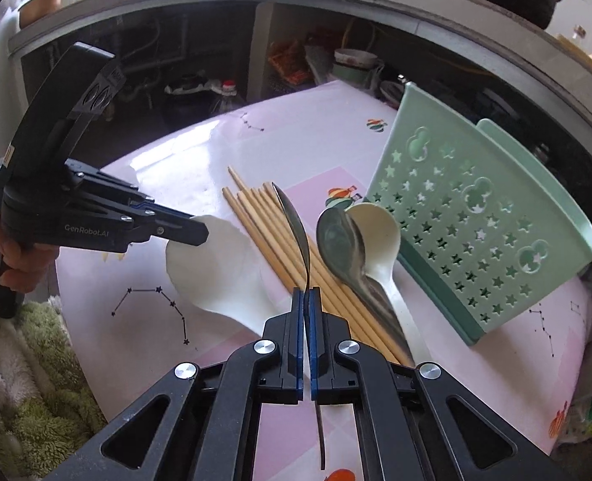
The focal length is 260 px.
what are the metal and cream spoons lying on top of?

the wooden chopsticks

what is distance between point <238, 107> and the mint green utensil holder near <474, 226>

About 97.3 cm

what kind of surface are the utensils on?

a pale tabletop with printed constellations

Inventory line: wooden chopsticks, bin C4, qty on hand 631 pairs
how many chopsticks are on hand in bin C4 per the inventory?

Bin C4 has 631 pairs of chopsticks on hand.

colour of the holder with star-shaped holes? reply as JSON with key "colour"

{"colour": "mint green"}

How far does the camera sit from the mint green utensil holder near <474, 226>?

About 14.8 cm

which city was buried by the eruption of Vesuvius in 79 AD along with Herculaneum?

Pompeii was buried along with Herculaneum.

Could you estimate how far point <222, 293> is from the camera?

About 18.6 cm

